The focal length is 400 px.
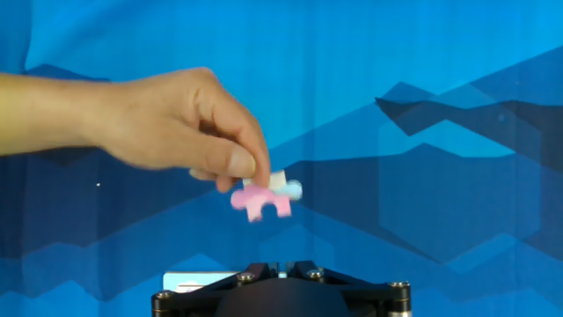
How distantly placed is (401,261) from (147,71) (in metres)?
0.327

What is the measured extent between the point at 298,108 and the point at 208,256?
0.180 meters

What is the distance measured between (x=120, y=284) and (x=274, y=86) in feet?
0.852

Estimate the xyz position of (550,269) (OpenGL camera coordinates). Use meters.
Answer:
(0.284, -0.113, -0.424)

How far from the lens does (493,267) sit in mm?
423

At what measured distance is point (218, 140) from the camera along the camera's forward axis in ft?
0.793

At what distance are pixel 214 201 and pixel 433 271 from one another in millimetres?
242

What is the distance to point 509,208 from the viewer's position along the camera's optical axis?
16.50 inches

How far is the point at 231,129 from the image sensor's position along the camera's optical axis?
26.1cm

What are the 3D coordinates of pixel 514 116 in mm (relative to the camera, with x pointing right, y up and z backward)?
(237, 49, -413)

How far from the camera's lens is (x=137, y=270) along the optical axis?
1.359 feet

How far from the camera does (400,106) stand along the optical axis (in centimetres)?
41.0

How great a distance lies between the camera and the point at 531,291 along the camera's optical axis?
0.425m

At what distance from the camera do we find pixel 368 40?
1.326 ft

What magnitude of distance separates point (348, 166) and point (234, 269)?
16.1 centimetres

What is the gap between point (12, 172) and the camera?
40.5 centimetres

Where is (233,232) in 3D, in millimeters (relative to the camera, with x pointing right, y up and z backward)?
(-54, -71, -414)

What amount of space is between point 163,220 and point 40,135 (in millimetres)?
184
